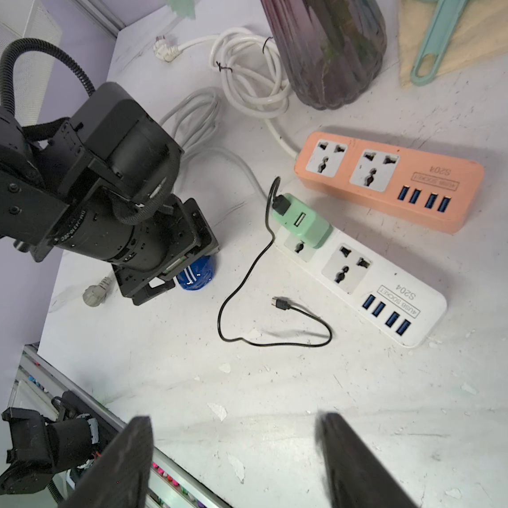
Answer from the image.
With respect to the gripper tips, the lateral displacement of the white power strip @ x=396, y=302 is 13 cm to the right.
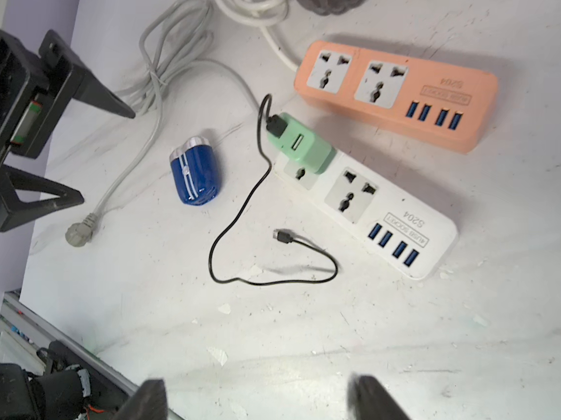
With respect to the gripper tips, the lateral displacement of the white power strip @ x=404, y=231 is 11 cm to the right.
